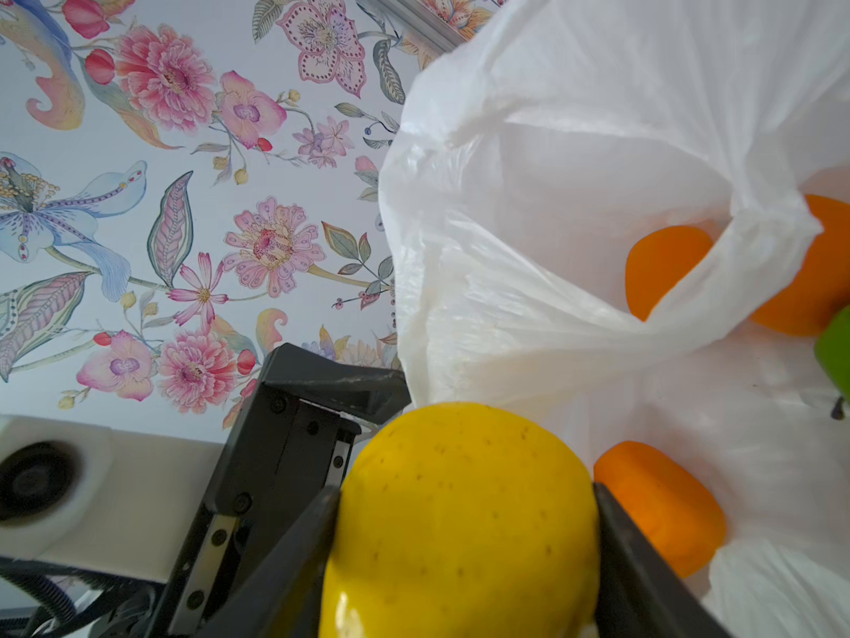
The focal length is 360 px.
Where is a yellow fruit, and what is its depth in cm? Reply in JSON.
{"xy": [465, 546], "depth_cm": 7.0}
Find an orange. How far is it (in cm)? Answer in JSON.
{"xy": [667, 501], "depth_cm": 21.0}
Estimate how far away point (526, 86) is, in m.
0.108
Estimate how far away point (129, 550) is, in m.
0.130
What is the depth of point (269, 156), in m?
0.589
